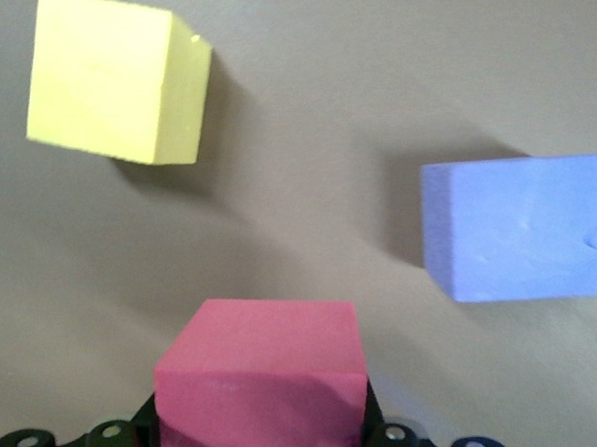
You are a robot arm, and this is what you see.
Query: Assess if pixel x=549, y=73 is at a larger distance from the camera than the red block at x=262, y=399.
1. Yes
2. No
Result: 1. Yes
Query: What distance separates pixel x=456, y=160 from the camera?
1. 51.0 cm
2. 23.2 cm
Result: 2. 23.2 cm
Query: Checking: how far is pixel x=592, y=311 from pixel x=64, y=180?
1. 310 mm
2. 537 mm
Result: 1. 310 mm
